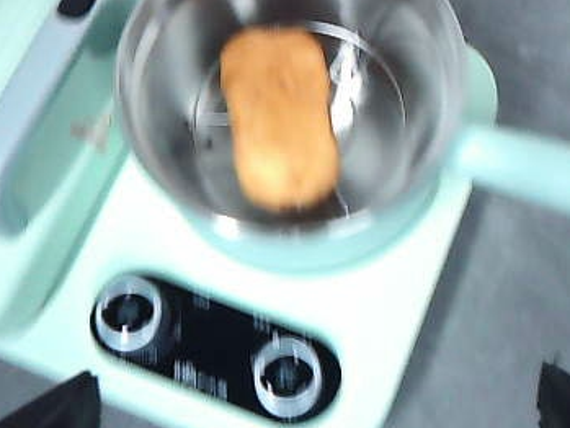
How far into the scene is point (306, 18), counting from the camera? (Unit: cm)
~36.5 centimeters.
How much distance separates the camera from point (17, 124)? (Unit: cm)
~34.4 centimeters.
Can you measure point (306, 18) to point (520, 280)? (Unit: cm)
~19.8 centimeters.
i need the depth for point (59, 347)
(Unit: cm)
~38.3 centimeters.
